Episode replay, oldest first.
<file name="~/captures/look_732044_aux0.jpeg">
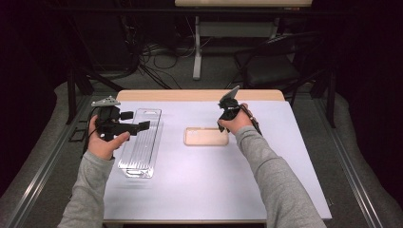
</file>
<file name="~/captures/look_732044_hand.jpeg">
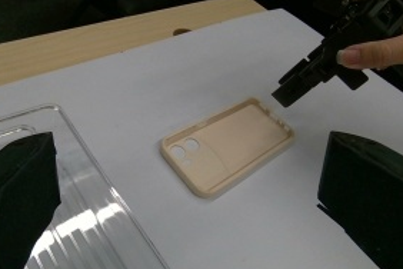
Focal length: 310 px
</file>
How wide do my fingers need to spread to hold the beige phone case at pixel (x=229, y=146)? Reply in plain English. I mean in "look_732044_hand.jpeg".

Width-wise, the beige phone case at pixel (x=229, y=146) comes in at 82 mm.

